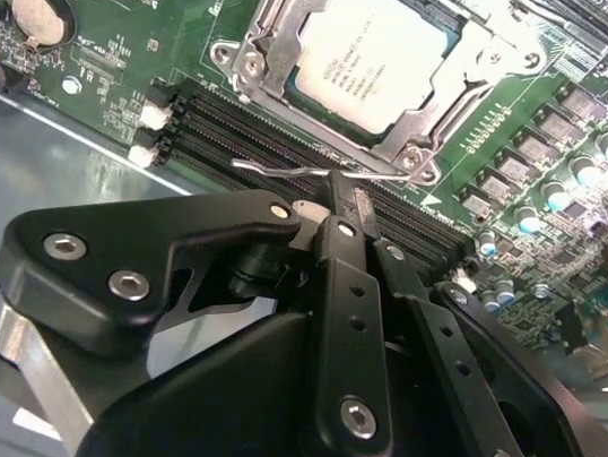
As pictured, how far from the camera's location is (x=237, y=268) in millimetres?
108

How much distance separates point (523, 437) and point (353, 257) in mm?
54

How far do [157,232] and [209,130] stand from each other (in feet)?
0.362

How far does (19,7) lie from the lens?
16.5 cm

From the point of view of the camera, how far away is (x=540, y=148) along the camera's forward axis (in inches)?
6.35

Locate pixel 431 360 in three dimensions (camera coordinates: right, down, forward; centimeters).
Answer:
(2.4, 2.5, 8.6)

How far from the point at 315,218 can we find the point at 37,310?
0.077 meters

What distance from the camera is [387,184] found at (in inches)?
7.58

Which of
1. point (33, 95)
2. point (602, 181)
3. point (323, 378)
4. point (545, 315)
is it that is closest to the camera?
point (323, 378)

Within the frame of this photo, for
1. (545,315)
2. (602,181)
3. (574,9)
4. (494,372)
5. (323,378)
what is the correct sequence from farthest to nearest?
(545,315) → (602,181) → (574,9) → (494,372) → (323,378)

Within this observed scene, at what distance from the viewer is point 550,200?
0.172 m

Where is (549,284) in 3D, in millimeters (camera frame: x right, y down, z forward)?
(118, 27, 211)

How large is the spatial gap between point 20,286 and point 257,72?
12.0cm

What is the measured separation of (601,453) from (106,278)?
9.6 centimetres

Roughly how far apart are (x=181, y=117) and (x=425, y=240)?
11.9 centimetres

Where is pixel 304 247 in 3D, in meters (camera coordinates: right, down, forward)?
(0.000, 0.005, 0.115)

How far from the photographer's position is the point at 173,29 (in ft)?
0.545

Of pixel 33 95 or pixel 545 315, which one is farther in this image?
pixel 545 315

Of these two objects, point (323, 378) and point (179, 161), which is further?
point (179, 161)

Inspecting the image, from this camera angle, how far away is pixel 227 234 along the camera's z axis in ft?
0.320

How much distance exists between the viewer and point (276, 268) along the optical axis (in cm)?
11.3

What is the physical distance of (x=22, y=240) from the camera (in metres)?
0.069

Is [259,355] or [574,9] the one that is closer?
[259,355]
